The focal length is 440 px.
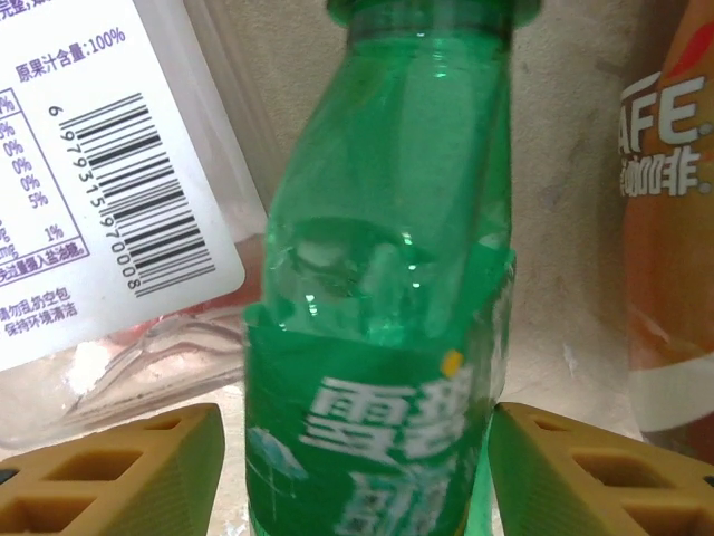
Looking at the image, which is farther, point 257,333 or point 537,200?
point 537,200

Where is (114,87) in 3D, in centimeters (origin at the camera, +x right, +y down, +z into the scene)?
(-3.3, -2.5, 6.0)

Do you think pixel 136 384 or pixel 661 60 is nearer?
pixel 661 60

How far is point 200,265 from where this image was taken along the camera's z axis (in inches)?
2.65

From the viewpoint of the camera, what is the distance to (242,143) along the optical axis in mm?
101

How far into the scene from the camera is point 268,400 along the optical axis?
64 millimetres

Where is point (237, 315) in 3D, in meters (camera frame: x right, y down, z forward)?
(-0.029, 0.013, 0.110)

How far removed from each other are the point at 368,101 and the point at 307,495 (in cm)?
5.8

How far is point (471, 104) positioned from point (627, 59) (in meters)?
0.062

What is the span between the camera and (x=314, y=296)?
0.060 meters

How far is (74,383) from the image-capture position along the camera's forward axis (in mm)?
116

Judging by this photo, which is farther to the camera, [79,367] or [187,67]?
[79,367]

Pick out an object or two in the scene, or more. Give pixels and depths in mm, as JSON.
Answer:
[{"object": "white-labelled bottle", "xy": [100, 168], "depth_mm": 63}, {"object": "green bottle", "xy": [379, 335], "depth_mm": 58}]

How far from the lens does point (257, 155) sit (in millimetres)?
102

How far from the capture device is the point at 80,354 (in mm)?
114

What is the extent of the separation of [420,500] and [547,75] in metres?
0.091

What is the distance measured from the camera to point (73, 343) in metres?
0.070
